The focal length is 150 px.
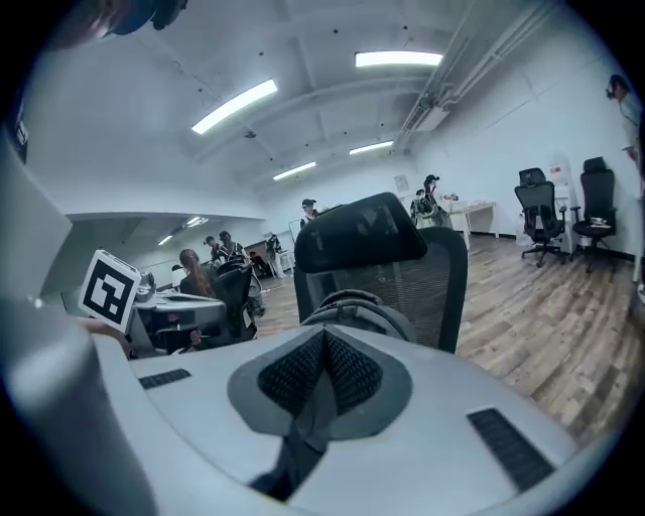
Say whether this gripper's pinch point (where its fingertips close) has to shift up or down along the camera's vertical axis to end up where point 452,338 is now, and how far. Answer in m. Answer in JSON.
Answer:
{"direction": "down", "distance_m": 0.140}

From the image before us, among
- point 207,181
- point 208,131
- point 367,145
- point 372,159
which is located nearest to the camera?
point 208,131

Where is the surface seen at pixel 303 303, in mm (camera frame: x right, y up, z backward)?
(-73, -183, -523)

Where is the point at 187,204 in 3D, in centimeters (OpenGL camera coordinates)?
(-281.9, 100.1, -244.6)

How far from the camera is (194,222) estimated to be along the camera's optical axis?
4.752 meters

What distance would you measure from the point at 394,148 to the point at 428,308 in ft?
19.754

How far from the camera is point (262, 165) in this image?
416.9 cm

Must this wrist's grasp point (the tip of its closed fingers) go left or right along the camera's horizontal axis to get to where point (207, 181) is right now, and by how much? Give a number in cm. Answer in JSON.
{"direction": "left", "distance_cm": 286.9}

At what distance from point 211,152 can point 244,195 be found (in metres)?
1.983

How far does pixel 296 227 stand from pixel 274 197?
4.906 feet

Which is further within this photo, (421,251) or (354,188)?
(354,188)

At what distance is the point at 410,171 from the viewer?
4.801m

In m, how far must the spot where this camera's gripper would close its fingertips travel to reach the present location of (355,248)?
0.317

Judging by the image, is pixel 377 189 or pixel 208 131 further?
pixel 377 189

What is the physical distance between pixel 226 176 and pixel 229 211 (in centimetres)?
107.0

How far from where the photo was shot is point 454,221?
3.441m

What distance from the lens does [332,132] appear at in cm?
352.4

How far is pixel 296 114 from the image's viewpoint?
2.374 m

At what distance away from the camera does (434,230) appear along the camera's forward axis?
0.333 m

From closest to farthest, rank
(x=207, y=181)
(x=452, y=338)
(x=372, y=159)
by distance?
(x=452, y=338) → (x=207, y=181) → (x=372, y=159)

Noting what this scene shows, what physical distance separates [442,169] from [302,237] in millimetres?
5079

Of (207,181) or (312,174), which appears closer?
(207,181)

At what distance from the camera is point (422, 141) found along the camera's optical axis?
3715 millimetres

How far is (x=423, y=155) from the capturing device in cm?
397.4

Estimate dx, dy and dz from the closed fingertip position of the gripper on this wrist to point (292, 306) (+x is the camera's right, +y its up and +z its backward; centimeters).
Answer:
(-54.1, -89.5, -242.7)

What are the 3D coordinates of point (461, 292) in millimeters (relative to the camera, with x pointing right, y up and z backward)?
(304, -90, -265)

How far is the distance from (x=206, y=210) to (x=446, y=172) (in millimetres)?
6286
